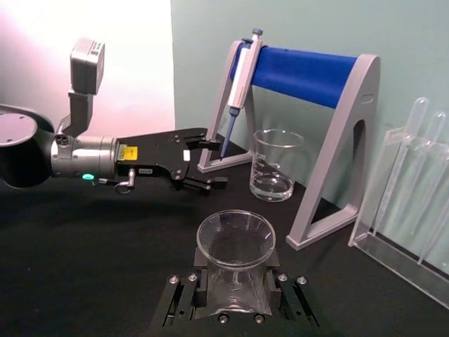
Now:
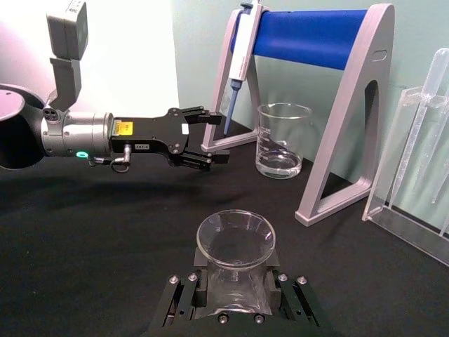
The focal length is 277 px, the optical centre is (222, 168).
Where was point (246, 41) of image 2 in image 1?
[246, 73]
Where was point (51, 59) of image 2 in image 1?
[69, 93]
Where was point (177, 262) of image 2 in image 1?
hidden
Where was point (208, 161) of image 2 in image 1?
[208, 187]
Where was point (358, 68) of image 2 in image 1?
[348, 109]
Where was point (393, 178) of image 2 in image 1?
[378, 208]
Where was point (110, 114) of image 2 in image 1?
[117, 139]
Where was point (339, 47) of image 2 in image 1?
[331, 87]
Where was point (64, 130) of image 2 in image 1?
[73, 154]
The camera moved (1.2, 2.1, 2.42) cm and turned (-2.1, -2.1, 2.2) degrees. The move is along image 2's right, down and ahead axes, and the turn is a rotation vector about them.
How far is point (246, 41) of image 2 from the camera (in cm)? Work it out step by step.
Match in image 1: (246, 73)
Lens distortion: small
Corrected for the turn = (246, 73) rotated by (2.1, 2.1, -2.2) degrees = (253, 60)
Disparity in y = 60 - 41 = 19 px
Pixels from centre = 60 - 168 = -108 px
Depth = (focal length * move down - pixels from centre * move ahead) / disparity = (277 * 2.1 - (-108) * 2.42) / 19 = (581.7 - (-261.36)) / 19 = 843.06 / 19 = 44.4 cm
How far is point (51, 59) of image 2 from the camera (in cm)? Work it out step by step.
Match in image 1: (69, 93)
Lens distortion: small
Corrected for the turn = (69, 93) rotated by (2.1, 2.1, -2.2) degrees = (78, 89)
Disparity in y = 89 - 59 = 30 px
Pixels from centre = 89 - 168 = -79 px
Depth = (focal length * move down - pixels from centre * move ahead) / disparity = (277 * 2.1 - (-79) * 2.42) / 30 = (581.7 - (-191.18)) / 30 = 772.88 / 30 = 25.8 cm
